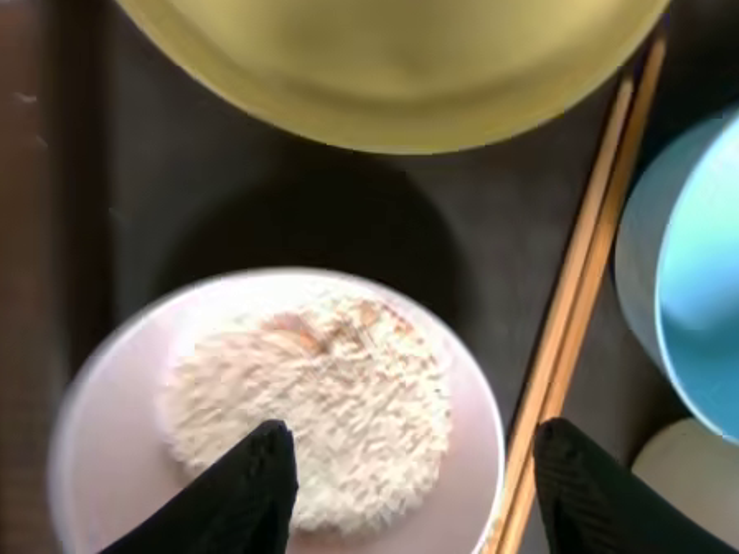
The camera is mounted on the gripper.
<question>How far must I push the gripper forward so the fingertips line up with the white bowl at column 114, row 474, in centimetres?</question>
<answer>approximately 4.4 centimetres</answer>
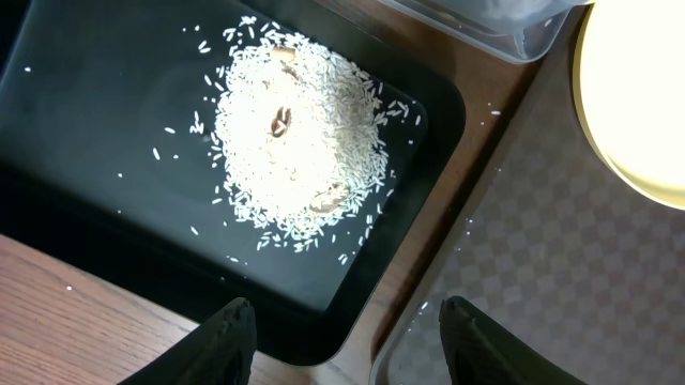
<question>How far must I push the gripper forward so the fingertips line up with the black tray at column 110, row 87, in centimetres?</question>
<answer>approximately 15.0 centimetres</answer>
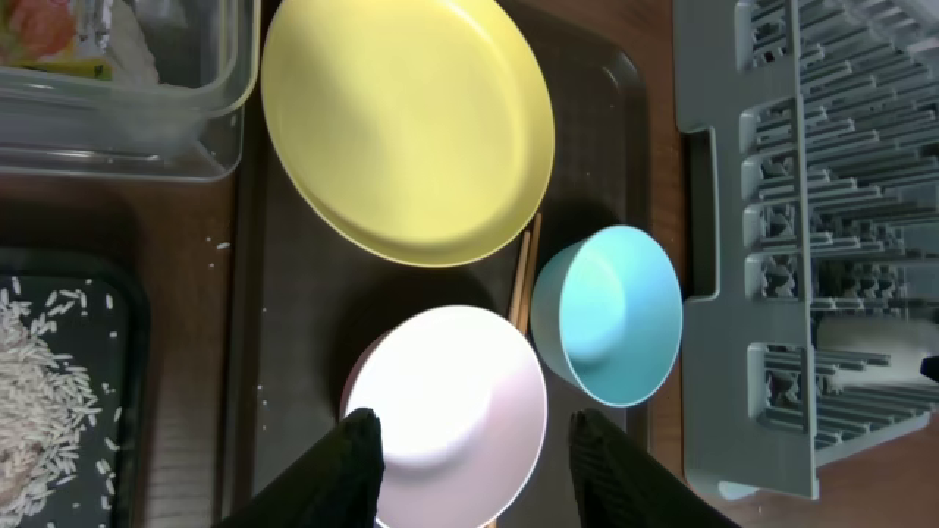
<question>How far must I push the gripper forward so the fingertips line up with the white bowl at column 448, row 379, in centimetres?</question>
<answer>approximately 16.1 centimetres</answer>
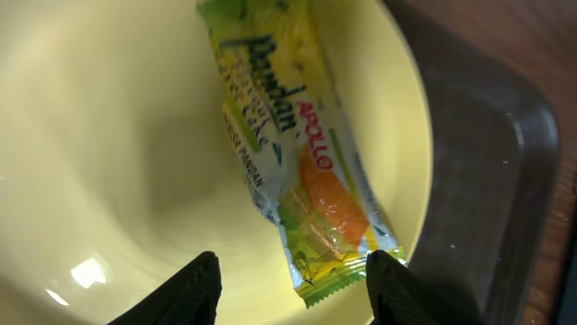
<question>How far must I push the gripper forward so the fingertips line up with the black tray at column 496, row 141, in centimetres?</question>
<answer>approximately 10.3 centimetres</answer>
